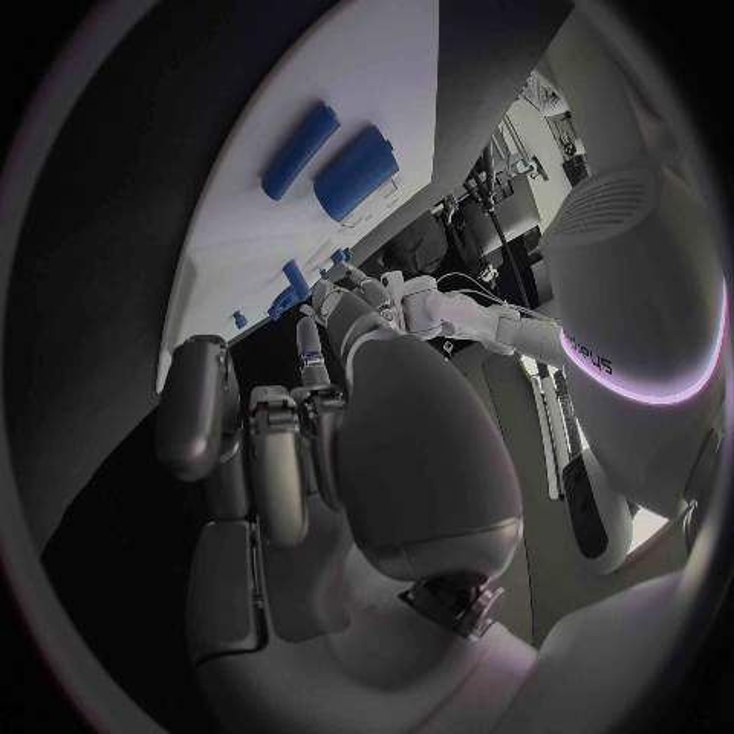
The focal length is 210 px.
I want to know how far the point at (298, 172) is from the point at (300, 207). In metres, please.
0.069 m

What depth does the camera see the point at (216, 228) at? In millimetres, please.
97 mm

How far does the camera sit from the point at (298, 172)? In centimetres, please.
8.8 cm

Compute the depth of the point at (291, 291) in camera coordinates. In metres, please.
0.325 m

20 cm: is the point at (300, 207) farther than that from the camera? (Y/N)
N

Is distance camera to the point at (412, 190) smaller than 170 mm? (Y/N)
N

